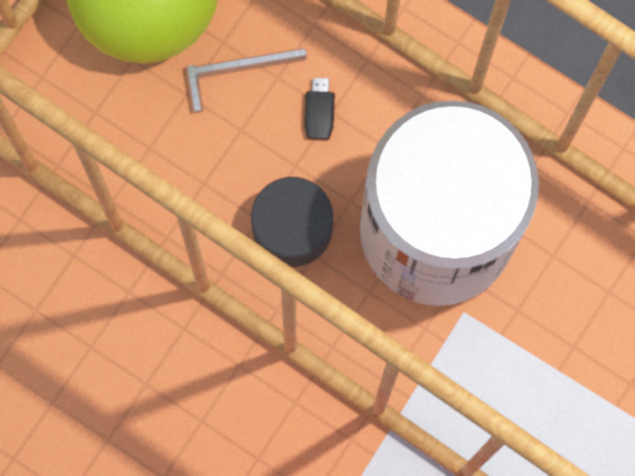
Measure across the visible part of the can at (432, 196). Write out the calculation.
Actual size ≈ 7.1 cm
Endpoints: (369, 165), (519, 239)
Size in pixels = √((519 − 369)² + (239 − 165)²) = 167 px
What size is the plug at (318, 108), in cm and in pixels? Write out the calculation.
Actual size ≈ 3.0 cm
Endpoints: (318, 139), (320, 78)
Size in pixels = √((320 − 318)² + (139 − 78)²) = 61 px
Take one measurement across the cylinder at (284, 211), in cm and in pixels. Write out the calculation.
Actual size ≈ 4.0 cm
Endpoints: (258, 194), (329, 243)
Size in pixels = √((329 − 258)² + (243 − 194)²) = 86 px
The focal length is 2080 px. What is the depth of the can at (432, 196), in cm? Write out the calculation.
Depth = focal length × actual size / size in pixels = 2080 × 7.1 / 167 = 88.4 cm
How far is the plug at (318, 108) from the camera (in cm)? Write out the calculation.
Depth = focal length × actual size / size in pixels = 2080 × 3.0 / 61 = 102.3 cm
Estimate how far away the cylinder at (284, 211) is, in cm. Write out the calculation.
Depth = focal length × actual size / size in pixels = 2080 × 4.0 / 86 = 96.7 cm
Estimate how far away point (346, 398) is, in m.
0.976
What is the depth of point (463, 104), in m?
0.899
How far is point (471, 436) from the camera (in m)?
0.980
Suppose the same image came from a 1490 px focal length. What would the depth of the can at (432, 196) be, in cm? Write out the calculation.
Depth = focal length × actual size / size in pixels = 1490 × 7.1 / 167 = 63.3 cm
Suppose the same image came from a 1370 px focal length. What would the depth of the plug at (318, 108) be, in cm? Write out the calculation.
Depth = focal length × actual size / size in pixels = 1370 × 3.0 / 61 = 67.4 cm
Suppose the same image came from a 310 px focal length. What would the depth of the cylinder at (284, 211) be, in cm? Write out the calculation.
Depth = focal length × actual size / size in pixels = 310 × 4.0 / 86 = 14.4 cm
